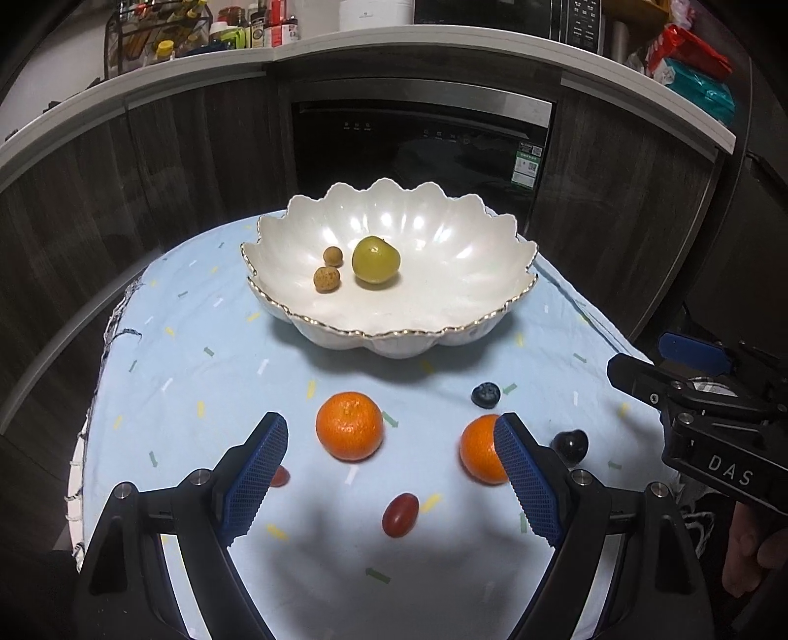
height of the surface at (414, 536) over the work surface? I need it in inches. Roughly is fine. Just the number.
0
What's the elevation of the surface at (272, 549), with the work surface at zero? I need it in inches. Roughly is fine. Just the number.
0
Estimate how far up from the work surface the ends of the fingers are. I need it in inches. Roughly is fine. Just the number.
3
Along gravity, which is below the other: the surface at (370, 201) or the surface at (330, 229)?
surface at (330, 229)
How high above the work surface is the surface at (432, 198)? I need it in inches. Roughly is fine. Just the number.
2
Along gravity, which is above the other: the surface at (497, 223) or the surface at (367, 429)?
surface at (497, 223)
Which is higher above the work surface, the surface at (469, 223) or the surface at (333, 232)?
surface at (469, 223)
